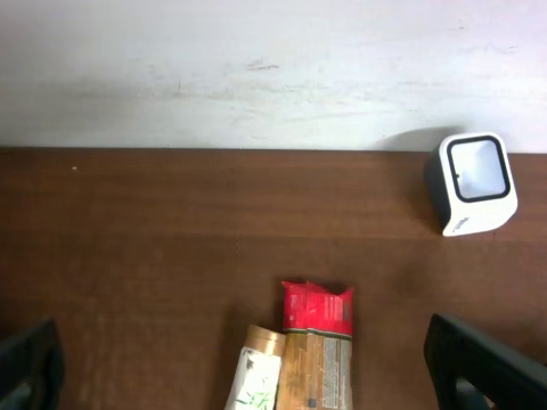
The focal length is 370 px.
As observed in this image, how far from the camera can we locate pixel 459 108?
521mm

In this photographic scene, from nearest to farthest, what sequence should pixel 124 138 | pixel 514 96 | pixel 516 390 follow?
pixel 516 390, pixel 514 96, pixel 124 138

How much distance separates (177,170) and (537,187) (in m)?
0.56

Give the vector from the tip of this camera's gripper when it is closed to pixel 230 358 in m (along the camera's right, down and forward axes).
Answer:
(-0.047, 0.161, 0.372)

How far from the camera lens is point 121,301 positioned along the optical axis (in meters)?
0.49

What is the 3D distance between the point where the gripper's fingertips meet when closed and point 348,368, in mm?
393

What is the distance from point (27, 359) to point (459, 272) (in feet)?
1.79

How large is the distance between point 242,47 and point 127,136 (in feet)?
0.87

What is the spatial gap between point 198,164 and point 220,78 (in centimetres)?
16.5

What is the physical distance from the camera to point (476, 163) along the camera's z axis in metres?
0.51

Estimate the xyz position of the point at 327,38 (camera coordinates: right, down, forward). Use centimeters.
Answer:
(5.9, -18.6, 41.7)

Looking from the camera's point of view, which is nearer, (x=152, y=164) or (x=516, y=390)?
(x=516, y=390)

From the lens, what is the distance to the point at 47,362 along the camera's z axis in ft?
0.29

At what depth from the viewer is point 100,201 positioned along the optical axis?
1.840 ft

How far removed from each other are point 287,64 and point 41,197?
1.419 ft

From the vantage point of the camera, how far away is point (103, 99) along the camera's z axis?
0.51 meters

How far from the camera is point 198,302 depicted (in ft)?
1.63

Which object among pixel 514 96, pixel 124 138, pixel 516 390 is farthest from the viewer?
pixel 124 138

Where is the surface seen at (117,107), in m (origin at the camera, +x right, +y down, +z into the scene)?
(-0.227, -0.142, 0.523)

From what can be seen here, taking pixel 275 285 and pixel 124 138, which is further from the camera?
pixel 124 138

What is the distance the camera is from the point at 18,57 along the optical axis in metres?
0.44

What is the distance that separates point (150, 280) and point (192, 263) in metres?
0.06

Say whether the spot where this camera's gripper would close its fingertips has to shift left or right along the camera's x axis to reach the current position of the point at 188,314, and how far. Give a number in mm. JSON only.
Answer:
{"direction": "left", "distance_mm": 107}

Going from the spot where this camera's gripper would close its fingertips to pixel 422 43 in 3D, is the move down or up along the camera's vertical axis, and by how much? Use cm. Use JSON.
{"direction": "up", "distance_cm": 21.4}

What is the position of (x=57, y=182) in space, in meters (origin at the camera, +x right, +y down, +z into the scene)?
(-0.351, -0.036, 0.574)

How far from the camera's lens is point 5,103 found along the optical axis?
512 millimetres
